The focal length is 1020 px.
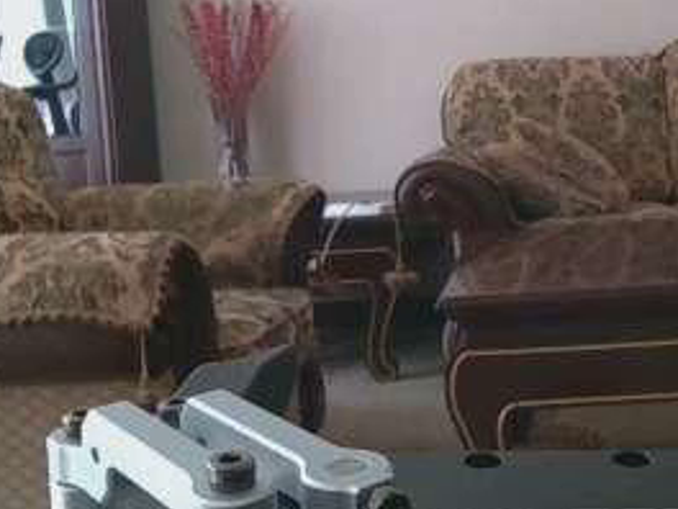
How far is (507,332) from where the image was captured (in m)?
1.687

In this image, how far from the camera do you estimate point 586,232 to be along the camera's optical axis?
221.8 cm

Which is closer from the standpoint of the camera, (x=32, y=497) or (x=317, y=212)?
(x=32, y=497)

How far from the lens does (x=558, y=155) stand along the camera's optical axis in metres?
2.854

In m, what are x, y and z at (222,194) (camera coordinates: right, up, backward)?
(-0.263, 0.143, -2.391)

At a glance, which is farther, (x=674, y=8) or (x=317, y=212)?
(x=674, y=8)

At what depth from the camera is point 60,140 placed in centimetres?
348.0

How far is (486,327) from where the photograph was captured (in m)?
1.692

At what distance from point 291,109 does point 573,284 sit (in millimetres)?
2221

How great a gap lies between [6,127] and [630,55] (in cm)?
215.5

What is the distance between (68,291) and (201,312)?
274mm

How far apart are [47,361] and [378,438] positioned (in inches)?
47.09

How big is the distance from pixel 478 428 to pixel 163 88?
244.1cm

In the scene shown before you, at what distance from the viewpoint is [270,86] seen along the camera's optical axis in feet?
12.268

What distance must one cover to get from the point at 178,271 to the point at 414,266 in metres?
1.471

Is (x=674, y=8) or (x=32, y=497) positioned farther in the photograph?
(x=674, y=8)

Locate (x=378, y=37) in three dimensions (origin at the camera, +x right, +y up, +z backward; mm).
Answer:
(144, 789, -3638)

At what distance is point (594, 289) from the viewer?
1.621 meters

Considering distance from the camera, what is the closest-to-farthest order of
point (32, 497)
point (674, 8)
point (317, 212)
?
point (32, 497)
point (317, 212)
point (674, 8)

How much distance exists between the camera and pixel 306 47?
3.693 metres

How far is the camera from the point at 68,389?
1532 mm

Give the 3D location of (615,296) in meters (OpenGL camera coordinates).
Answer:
(0.446, -0.070, -1.612)

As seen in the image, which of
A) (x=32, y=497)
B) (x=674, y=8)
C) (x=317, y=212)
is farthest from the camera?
(x=674, y=8)
